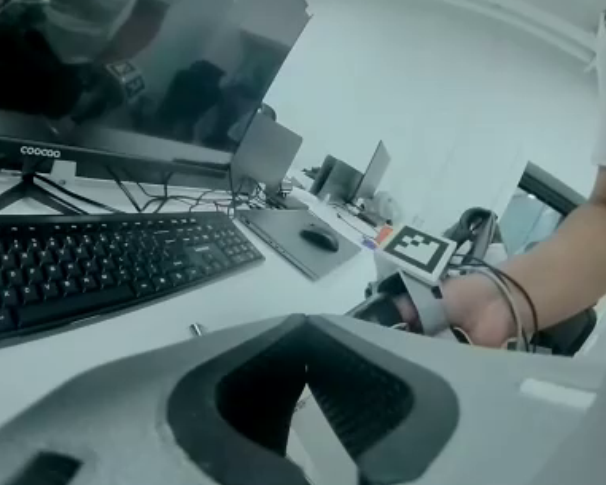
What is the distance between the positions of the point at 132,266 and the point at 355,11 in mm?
3126

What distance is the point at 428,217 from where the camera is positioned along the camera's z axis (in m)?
1.946

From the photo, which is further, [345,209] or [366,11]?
[366,11]

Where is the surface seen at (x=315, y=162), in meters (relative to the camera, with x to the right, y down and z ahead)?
(0.131, -0.814, 2.363)

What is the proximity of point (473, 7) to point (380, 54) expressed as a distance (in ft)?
3.271

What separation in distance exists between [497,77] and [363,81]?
4.214 feet

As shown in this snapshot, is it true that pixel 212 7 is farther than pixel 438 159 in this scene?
No

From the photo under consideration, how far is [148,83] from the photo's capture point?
0.734 feet

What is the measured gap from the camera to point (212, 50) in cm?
25.1

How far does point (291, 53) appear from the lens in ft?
7.469

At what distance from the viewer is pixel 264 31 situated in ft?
0.927

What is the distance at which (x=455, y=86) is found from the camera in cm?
165.1

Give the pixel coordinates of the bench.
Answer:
(16, 368)

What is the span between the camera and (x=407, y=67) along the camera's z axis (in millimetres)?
1802

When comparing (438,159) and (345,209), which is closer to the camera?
(345,209)

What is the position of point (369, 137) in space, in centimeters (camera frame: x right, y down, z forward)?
(64.1, -98.6, 208.3)

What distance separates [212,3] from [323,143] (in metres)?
2.234

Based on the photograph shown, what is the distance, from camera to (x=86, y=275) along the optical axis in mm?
198

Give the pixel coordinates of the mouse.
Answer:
[318,242]
